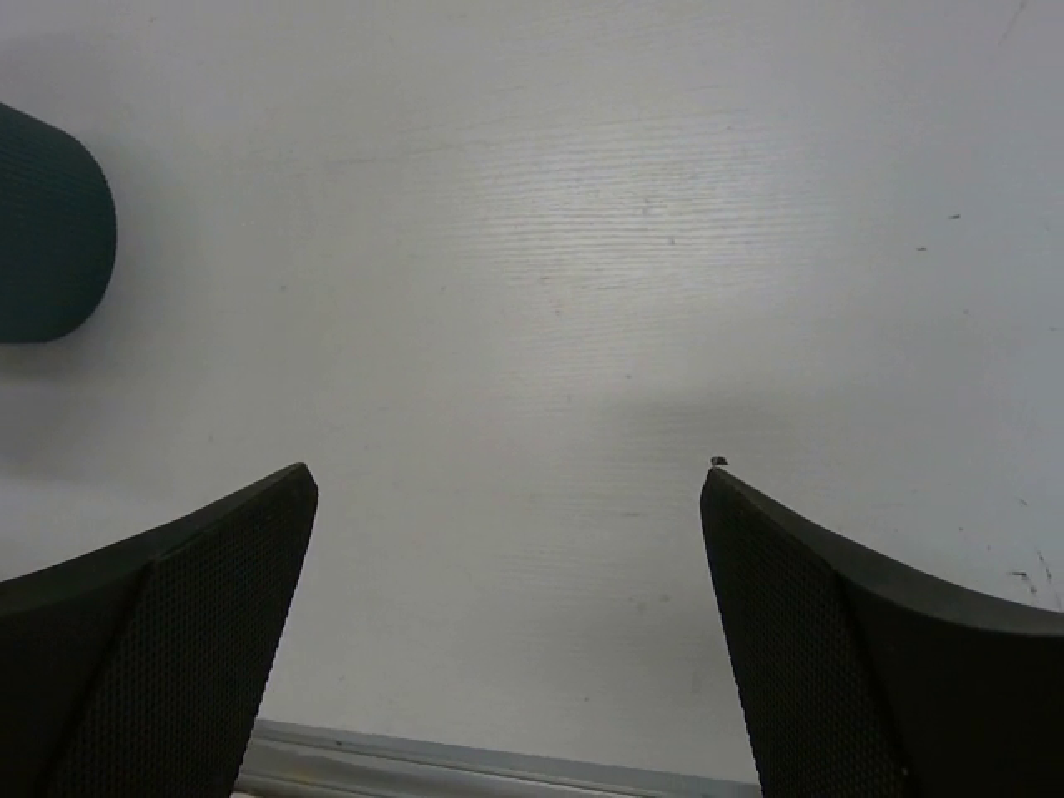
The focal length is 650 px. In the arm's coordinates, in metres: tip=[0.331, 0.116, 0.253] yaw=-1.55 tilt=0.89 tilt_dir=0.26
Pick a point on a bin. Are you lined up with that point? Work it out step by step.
Bin: at (49, 225)
Where the gripper would land if lowered straight down: (638, 426)
Error right in the image: about -0.373 m
Error up in the image: about 0.127 m
Image right, in the arm's axes = (cos(yaw), sin(yaw)) = (cos(-1.55), sin(-1.55)) = (0.021, -1.000)
Image up, in the arm's axes = (-sin(yaw), cos(yaw)) = (1.000, 0.021)
Move = error right * image right + error up * image up = -0.373 * (0.021, -1.000) + 0.127 * (1.000, 0.021) = (0.119, 0.376) m
New position = tip + move = (0.331, 0.116) + (0.119, 0.376) = (0.450, 0.492) m
Distance to move = sqrt(0.119^2 + 0.376^2) = 0.394 m
Lined up (within 0.02 m)? 0.394 >= 0.02, so no
